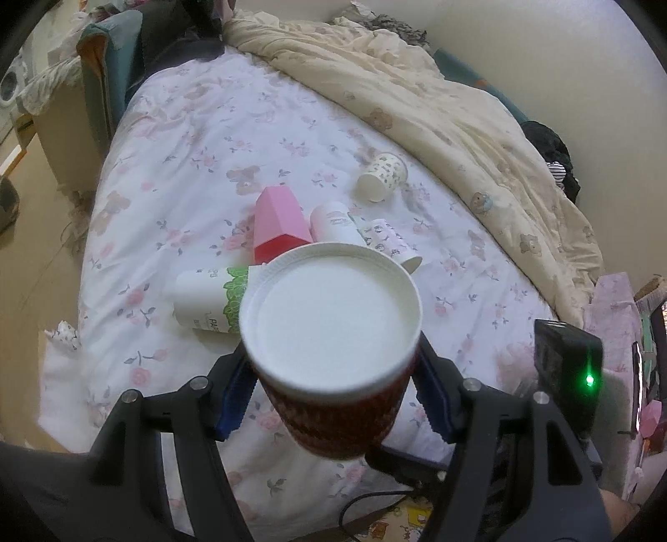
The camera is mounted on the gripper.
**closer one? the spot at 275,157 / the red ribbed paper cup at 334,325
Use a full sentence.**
Of the spot at 275,157 and the red ribbed paper cup at 334,325, the camera is closer to the red ribbed paper cup at 334,325.

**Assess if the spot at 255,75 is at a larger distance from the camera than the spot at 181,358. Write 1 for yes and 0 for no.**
1

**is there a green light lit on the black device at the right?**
Yes, a small green light is on.

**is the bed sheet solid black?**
No, it's white with a floral print.

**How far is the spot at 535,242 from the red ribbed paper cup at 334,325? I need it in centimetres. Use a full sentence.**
The spot at 535,242 and the red ribbed paper cup at 334,325 are 59.7 cm apart.

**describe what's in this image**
A black gripper holds a brownish-red cup with a white top over a bed with a floral sheet, where several paper cups and a pink block-like object lie near a cream quilt.

